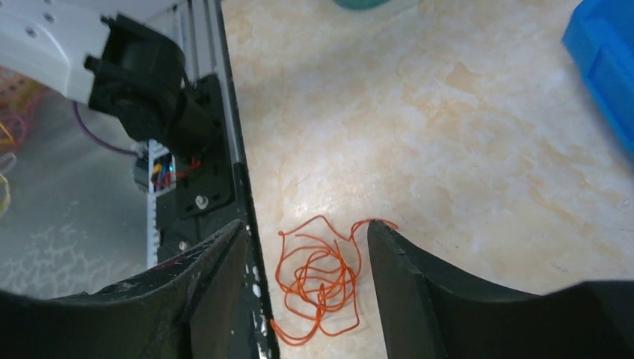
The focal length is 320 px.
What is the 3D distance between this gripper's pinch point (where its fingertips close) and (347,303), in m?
0.15

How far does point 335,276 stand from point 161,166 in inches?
10.31

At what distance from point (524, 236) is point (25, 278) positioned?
0.56m

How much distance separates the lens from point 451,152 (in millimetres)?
293

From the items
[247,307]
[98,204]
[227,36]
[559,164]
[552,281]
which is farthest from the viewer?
[227,36]

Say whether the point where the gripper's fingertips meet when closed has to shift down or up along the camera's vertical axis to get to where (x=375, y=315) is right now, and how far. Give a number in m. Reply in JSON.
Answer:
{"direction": "down", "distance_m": 0.088}

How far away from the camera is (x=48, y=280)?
0.39m

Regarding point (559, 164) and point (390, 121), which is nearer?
point (559, 164)

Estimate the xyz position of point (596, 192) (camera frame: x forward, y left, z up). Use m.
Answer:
(0.243, -0.212, -0.008)

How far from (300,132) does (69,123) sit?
0.41m

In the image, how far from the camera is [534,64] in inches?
11.73

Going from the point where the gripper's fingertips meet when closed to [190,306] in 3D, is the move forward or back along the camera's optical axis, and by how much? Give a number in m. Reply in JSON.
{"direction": "back", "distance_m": 0.066}

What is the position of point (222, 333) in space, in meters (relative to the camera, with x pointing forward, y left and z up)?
(0.111, 0.033, -0.052)

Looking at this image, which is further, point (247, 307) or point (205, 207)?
point (205, 207)

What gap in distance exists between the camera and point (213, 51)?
469mm

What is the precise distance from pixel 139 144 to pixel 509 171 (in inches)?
17.13

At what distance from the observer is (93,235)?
1.311ft

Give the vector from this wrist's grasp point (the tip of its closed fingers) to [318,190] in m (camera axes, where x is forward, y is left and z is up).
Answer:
(0.176, -0.005, 0.012)

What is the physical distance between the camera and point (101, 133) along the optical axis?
1.565 feet

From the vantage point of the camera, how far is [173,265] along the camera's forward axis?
9.1 centimetres

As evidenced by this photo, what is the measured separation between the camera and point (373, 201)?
0.987 feet

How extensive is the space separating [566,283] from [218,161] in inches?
13.29

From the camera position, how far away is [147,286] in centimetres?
7.4

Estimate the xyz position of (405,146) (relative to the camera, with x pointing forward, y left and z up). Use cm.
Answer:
(31.1, -8.5, 3.4)

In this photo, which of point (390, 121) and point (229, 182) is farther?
point (229, 182)

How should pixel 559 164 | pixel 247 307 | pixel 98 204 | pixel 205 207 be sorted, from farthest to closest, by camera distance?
pixel 98 204
pixel 205 207
pixel 247 307
pixel 559 164

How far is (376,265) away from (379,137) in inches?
8.24
